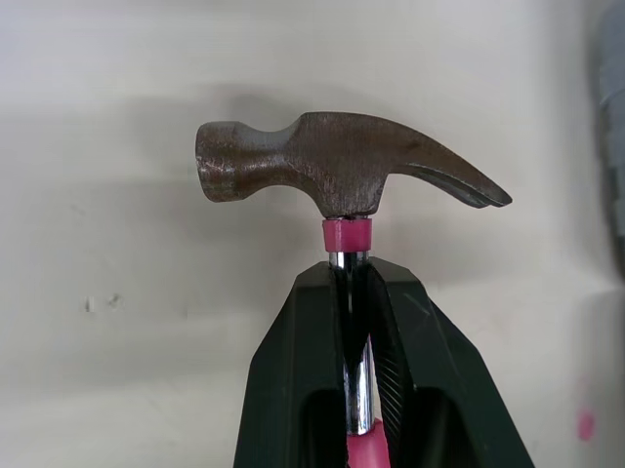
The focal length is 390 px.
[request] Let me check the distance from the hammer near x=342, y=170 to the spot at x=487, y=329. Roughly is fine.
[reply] Taking depth into account, the hammer near x=342, y=170 and the spot at x=487, y=329 are 3 inches apart.
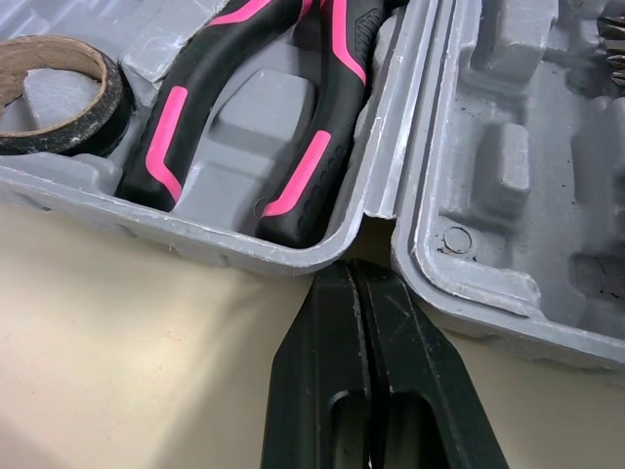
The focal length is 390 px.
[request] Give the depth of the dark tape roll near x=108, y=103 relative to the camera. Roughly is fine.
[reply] The dark tape roll near x=108, y=103 has a depth from the camera of 4 inches.
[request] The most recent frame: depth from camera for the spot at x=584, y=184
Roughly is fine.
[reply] The spot at x=584, y=184 appears at a camera distance of 4 inches.
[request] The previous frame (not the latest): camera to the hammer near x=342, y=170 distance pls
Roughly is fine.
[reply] In camera coordinates, the hammer near x=342, y=170 has a depth of 4 inches.
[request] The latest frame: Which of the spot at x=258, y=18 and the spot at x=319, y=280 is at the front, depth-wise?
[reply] Of the spot at x=258, y=18 and the spot at x=319, y=280, the one in front from the camera's view is the spot at x=319, y=280.
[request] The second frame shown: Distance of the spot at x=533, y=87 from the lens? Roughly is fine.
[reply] The spot at x=533, y=87 appears at a camera distance of 5 inches.
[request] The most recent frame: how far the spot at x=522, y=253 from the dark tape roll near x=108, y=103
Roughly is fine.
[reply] Between the spot at x=522, y=253 and the dark tape roll near x=108, y=103, the distance is 4 inches.
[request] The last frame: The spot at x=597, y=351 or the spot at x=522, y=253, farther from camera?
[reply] As for the spot at x=597, y=351 and the spot at x=522, y=253, the farther away is the spot at x=522, y=253.
